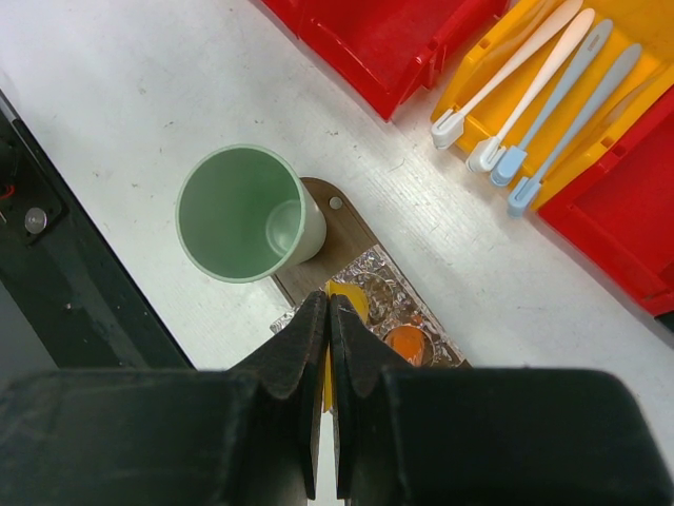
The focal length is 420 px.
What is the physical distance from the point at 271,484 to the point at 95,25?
0.571 m

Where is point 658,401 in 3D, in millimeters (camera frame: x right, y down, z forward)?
(272, 126, 345)

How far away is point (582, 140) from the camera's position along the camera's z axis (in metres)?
0.336

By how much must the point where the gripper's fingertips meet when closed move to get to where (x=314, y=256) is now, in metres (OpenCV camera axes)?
(-0.016, -0.014, 0.234)

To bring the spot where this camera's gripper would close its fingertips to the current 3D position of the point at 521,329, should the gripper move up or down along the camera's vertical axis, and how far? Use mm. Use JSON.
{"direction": "down", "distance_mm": 51}

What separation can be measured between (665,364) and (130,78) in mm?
593

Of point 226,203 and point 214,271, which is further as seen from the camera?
point 226,203

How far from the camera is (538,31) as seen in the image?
0.350m

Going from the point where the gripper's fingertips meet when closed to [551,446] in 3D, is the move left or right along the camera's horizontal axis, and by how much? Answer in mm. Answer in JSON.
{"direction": "right", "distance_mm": 19}

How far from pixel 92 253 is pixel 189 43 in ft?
0.836

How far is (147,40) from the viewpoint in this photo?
17.91 inches

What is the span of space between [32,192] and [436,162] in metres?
0.455

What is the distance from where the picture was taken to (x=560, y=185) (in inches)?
12.31

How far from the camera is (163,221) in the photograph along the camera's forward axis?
44.5cm

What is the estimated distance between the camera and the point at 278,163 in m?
0.261

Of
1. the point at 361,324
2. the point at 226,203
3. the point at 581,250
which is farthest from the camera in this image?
the point at 581,250

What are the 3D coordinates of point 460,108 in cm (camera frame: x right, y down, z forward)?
(10.5, -11.9, 34.3)

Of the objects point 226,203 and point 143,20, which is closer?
point 226,203

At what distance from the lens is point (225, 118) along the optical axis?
0.433 m

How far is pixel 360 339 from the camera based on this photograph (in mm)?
98

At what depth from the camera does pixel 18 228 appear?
0.478 m

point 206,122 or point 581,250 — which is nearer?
point 581,250

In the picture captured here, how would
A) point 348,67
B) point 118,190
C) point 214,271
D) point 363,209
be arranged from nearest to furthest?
point 214,271
point 348,67
point 363,209
point 118,190

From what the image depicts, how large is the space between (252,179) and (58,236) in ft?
1.003

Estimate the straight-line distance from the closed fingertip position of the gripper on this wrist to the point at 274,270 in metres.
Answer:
0.109

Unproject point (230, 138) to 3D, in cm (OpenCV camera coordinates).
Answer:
(-10.9, -11.7, 43.1)

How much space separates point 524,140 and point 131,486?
358mm
